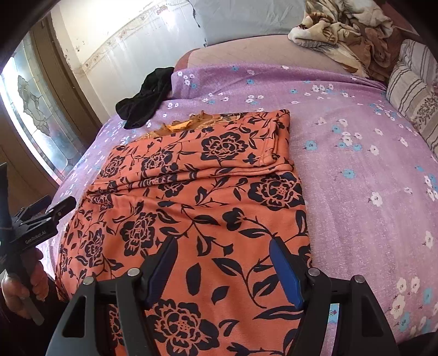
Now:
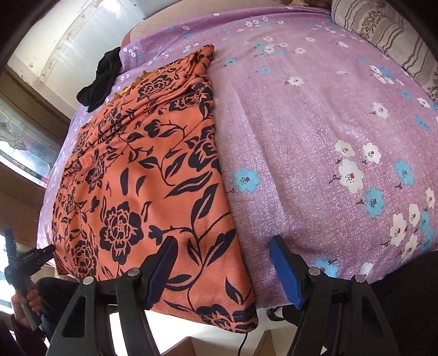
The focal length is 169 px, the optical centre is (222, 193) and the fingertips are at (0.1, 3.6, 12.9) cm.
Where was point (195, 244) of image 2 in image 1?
out of view
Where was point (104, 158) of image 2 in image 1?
[155, 225]
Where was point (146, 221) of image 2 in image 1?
[228, 336]
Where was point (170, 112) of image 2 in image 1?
[255, 203]
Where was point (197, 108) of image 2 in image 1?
[292, 214]
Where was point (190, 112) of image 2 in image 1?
[282, 217]
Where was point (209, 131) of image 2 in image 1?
[308, 255]
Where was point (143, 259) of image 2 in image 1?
out of view
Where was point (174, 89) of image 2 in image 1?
[255, 166]
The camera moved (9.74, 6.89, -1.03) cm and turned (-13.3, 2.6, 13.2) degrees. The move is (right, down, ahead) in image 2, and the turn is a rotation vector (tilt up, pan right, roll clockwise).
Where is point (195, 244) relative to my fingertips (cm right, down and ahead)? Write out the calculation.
Match in image 1: out of view, so can't triangulate
Depth by eye ≈ 12.5 cm
Right of the camera ≈ -2.1 cm
Down from the camera ≈ 4.0 cm
Offset = (right, down, depth) − fingertips = (-2.1, 4.0, 12.5) − (0.1, 3.6, 12.9) = (-2.2, 0.4, -0.4) cm
Between the fingers? maybe
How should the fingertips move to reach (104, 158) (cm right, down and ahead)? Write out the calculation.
Match in image 1: (155, 225)
Lens distortion: too large to triangulate
Depth by eye ≈ 21.7 cm
Right of the camera ≈ -18.6 cm
Down from the camera ≈ -5.5 cm
Offset = (right, down, depth) − fingertips = (-18.6, -5.5, 21.7) − (0.1, 3.6, 12.9) = (-18.7, -9.1, 8.8) cm
Between the fingers? no
